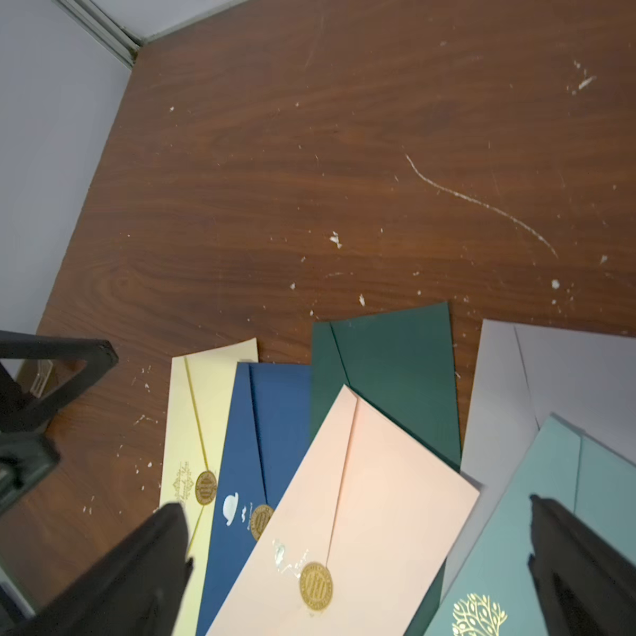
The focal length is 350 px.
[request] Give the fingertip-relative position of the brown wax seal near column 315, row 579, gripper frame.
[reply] 0.8 in to the left, 6.6 in down and 3.1 in forward
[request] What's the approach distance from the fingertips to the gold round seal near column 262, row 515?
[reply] about 4.7 in
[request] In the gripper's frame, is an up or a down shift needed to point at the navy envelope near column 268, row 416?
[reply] down
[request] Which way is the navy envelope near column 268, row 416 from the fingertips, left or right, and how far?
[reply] 2.6 in to the left
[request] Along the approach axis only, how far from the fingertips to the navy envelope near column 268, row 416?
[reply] about 6.9 in
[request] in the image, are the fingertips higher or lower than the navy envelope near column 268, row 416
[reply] lower
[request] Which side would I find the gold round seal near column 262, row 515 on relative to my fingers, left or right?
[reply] left
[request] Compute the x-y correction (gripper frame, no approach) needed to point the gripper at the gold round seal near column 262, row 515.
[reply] 2.6 in to the left and 6.5 in down
